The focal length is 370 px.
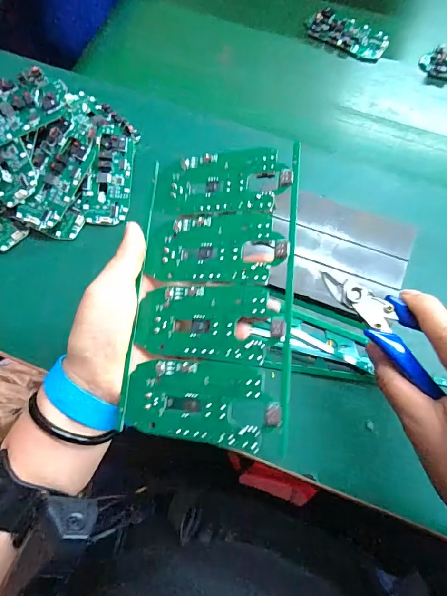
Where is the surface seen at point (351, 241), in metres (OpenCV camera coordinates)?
(0.118, -0.052, 0.344)

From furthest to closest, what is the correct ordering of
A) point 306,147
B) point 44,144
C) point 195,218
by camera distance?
point 306,147, point 44,144, point 195,218

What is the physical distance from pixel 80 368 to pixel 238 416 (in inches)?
4.18

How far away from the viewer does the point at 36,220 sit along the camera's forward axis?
34.3 centimetres

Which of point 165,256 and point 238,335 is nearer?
point 238,335

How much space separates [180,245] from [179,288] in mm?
30

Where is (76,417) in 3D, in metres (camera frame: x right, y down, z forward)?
(-0.097, 0.079, 0.247)

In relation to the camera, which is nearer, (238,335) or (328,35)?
(238,335)

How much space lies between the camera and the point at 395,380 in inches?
9.02

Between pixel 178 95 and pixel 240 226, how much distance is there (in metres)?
0.252

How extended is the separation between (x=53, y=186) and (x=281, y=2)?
0.366 meters

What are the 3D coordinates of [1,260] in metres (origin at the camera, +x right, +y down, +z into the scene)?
(-0.208, -0.035, 0.350)

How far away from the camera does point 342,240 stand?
13.49 inches

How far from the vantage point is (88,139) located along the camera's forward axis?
0.353 metres

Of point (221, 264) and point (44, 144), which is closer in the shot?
point (221, 264)

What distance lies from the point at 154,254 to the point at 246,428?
129mm

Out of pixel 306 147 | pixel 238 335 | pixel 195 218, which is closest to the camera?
pixel 238 335

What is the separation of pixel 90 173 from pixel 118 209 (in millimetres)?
44

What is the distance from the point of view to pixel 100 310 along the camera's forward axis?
23.5cm

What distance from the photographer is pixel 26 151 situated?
1.111ft

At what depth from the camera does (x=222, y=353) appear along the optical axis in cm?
22.5

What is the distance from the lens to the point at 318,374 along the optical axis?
0.321m

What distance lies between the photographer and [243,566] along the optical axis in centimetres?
30.6
